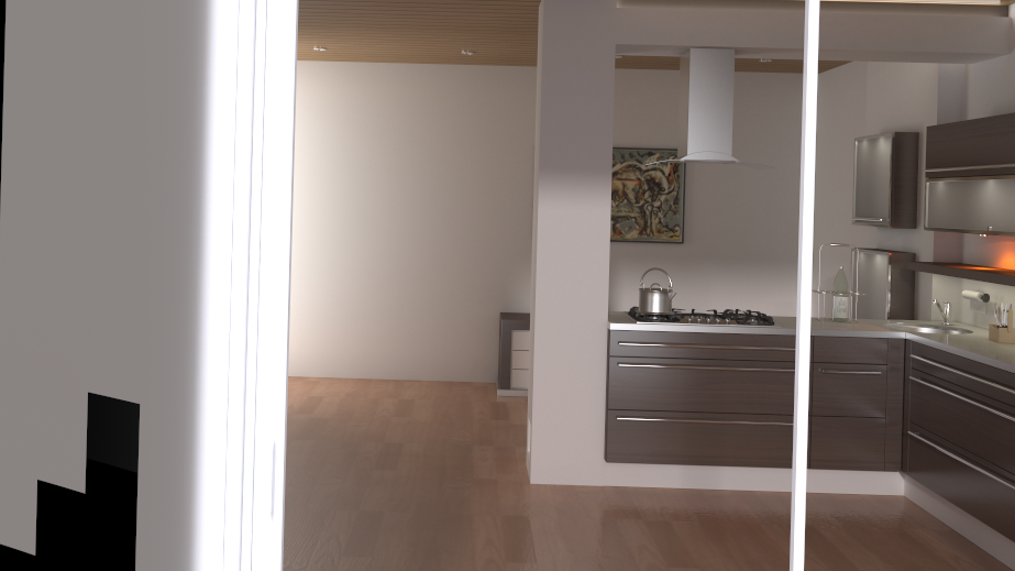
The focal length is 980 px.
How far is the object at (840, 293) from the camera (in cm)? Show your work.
Edges: (841, 265), (840, 321)
True size ≈ 32.3 cm
Size in pixels = √((841 - 840)² + (321 - 265)²) = 56 px
Depth = focal length · true size / size in pixels = 980 · 32.3 / 56 = 565.2 cm
